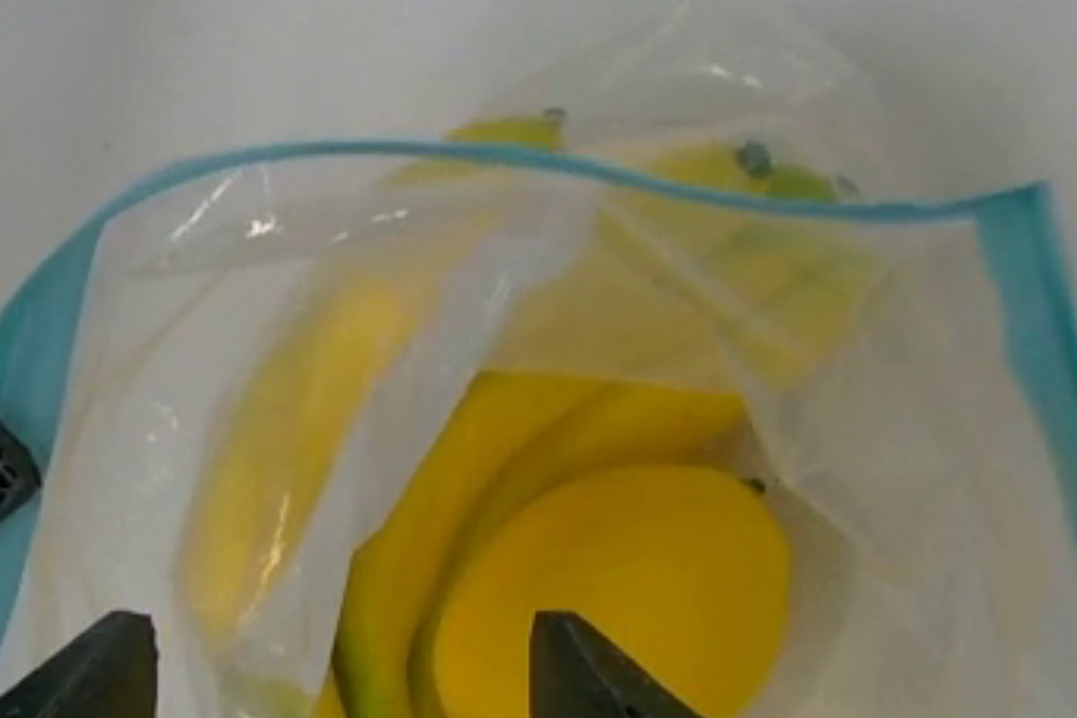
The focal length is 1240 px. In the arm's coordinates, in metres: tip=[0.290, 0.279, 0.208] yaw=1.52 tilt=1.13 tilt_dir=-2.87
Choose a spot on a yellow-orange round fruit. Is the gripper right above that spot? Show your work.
Yellow-orange round fruit: at (621, 603)
Going straight down, the gripper lands at: (720, 649)
Gap right in the picture ≈ -0.016 m
Gap up in the picture ≈ 0.010 m
Picture right, in the arm's axes = (cos(yaw), sin(yaw)) = (cos(1.52), sin(1.52)) = (0.051, 0.999)
Picture up, in the arm's axes = (-sin(yaw), cos(yaw)) = (-0.999, 0.051)
Move = gap right * picture right + gap up * picture up = -0.016 * (0.051, 0.999) + 0.010 * (-0.999, 0.051) = (-0.011, -0.015) m
Goal = tip + move = (0.290, 0.279) + (-0.011, -0.015) = (0.279, 0.264) m
Length of the move = sqrt((-0.011)^2 + (-0.015)^2) = 0.019 m
Lined up (within 0.02 m)? 0.019 < 0.02, so yes
